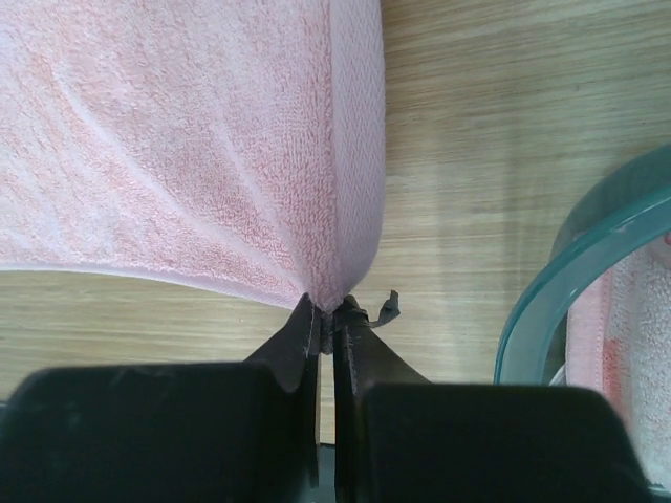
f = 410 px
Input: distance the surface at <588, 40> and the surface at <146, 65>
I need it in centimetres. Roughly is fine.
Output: Approx. 18 cm.
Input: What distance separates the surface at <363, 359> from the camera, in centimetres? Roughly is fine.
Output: Approx. 8 cm.
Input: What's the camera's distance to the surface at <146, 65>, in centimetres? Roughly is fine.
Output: Approx. 18 cm.
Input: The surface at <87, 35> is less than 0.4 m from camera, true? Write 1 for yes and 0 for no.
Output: 1
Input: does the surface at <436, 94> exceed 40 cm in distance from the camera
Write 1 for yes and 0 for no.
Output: 0
